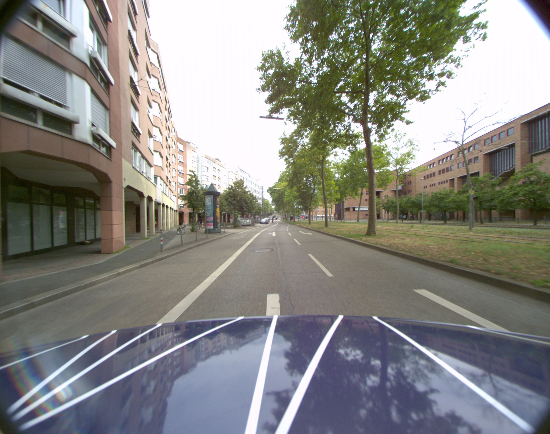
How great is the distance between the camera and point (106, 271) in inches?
244

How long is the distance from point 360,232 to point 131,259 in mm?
15696

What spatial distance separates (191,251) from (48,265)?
16.9ft

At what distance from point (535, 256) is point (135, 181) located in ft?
61.9

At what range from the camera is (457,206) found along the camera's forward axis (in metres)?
31.3

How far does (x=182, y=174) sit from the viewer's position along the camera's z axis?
46596 mm

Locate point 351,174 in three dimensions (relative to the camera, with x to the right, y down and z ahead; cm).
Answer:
(1686, -1016, 4347)

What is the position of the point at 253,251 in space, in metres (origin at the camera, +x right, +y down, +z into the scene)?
(-1.14, 1.65, 9.94)

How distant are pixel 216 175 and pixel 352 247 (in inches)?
2368

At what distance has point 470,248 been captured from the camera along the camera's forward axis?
7.71 m

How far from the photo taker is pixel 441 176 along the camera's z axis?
61642 mm

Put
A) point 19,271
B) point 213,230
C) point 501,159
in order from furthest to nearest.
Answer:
point 501,159, point 213,230, point 19,271

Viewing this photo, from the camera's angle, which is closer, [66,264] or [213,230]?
[66,264]

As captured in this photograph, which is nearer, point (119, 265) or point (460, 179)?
point (119, 265)

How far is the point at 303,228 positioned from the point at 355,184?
58.3ft

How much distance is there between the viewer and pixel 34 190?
807cm

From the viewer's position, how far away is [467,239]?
11498 mm

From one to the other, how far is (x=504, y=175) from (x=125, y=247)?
69511 millimetres

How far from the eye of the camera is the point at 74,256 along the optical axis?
8509 mm

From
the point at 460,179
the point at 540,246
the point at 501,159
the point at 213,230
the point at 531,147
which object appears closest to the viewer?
the point at 540,246

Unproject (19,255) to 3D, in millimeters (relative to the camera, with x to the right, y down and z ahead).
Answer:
(-9780, 1372, 7357)

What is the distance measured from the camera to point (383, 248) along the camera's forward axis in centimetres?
835

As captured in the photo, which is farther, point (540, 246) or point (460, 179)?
point (460, 179)
